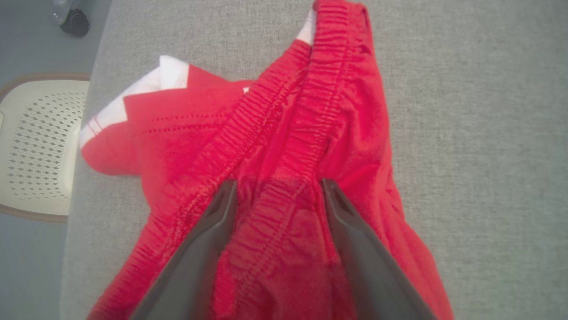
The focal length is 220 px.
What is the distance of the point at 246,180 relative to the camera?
11.4cm

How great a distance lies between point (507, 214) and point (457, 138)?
0.174 ft

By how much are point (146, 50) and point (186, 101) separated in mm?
54

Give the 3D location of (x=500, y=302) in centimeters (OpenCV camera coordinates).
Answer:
(12.4, 7.5, 11.6)

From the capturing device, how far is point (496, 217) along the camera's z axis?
0.396 ft

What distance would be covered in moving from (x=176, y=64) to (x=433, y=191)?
16.6 centimetres

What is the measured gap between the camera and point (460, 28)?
0.14 metres

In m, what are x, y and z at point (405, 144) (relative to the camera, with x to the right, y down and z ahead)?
(0.071, -0.015, 0.125)

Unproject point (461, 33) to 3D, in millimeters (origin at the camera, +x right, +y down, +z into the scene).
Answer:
(121, -92, 141)

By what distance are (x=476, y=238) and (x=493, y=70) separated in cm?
10.9

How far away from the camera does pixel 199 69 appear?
128 millimetres

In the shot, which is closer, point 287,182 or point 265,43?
point 287,182

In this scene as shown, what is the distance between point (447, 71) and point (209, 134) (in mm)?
151

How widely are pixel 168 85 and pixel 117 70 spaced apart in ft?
0.14

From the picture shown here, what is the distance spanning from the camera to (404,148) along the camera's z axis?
0.407 ft

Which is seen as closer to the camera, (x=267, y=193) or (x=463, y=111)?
(x=267, y=193)

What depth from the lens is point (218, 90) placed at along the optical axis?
123mm

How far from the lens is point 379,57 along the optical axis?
0.13m

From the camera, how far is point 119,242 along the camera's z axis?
0.12m

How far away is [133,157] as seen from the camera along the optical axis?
0.12m

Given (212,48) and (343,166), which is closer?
(343,166)
